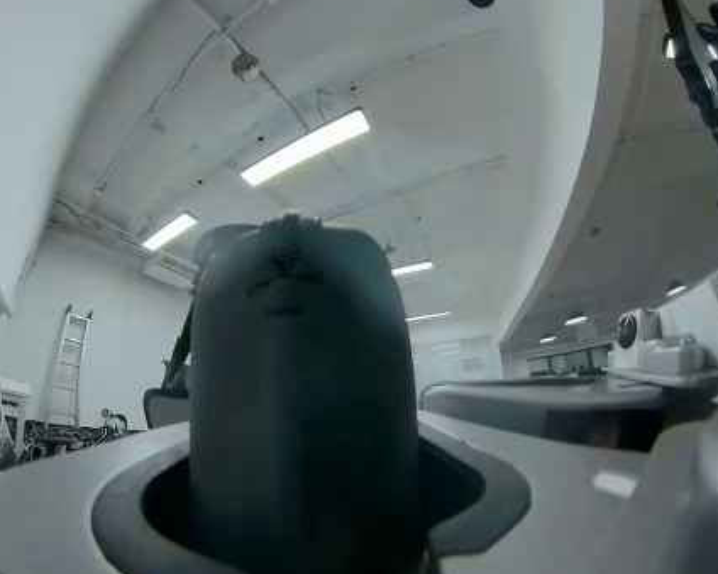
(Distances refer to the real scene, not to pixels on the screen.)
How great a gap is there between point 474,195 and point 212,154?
10.669 ft

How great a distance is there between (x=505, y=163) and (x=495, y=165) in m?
0.123

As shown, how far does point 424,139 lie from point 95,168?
374.6cm

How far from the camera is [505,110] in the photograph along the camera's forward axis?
210.0cm

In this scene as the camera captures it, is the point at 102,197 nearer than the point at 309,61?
No

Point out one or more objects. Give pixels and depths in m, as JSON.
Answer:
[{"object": "dark case", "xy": [300, 424], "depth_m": 0.061}]

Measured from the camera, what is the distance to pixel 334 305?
0.072m

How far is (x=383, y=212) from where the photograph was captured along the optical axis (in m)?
3.560

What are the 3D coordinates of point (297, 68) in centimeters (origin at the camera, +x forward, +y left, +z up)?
(164.6, 42.9, 176.1)

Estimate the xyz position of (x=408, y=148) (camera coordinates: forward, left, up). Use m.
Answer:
(2.583, -0.567, 1.486)

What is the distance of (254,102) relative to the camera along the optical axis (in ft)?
6.186

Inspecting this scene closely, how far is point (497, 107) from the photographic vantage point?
2.083m

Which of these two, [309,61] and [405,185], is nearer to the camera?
[309,61]

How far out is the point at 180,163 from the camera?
7.607 ft

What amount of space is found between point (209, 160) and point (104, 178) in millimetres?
1389

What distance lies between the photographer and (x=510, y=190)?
3.100 m

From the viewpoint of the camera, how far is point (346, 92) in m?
1.923
